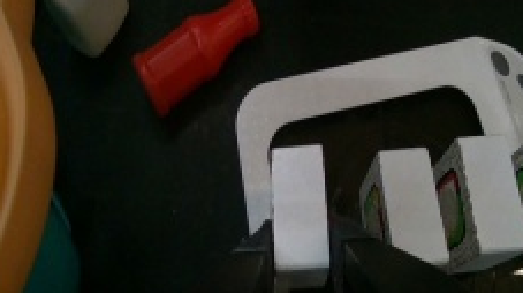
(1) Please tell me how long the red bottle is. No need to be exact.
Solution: 71 mm
